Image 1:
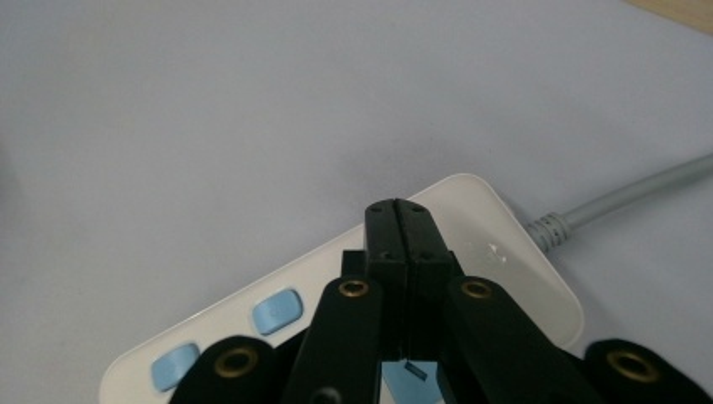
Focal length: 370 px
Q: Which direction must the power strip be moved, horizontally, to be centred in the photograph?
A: left
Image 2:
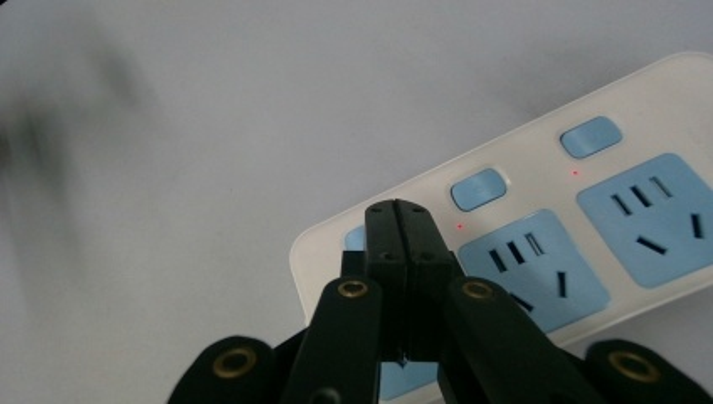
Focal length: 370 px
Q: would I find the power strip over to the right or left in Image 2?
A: right
